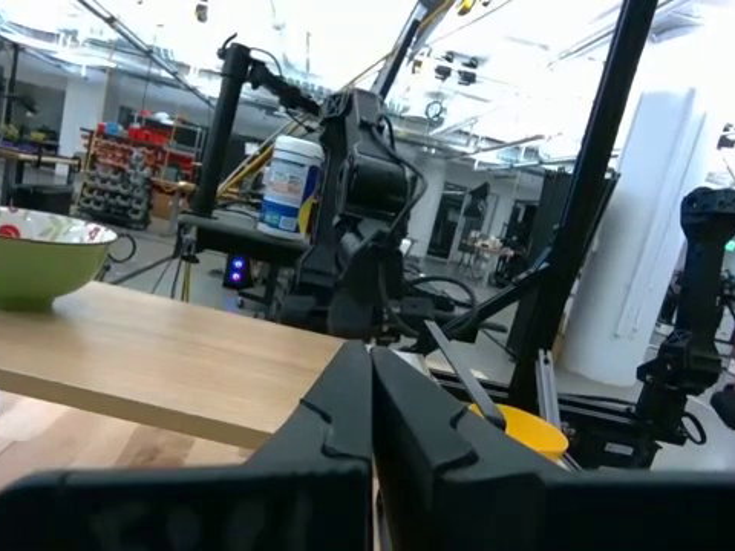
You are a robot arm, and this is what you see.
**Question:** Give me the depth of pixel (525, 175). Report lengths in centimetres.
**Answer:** 393.5

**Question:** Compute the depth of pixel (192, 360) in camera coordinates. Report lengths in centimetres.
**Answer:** 32.0

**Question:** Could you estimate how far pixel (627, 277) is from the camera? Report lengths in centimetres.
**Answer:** 303.8

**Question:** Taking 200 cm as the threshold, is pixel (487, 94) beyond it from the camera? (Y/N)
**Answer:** Y

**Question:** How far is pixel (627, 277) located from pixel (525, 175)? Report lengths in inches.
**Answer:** 48.6

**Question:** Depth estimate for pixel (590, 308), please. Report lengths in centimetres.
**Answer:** 319.1

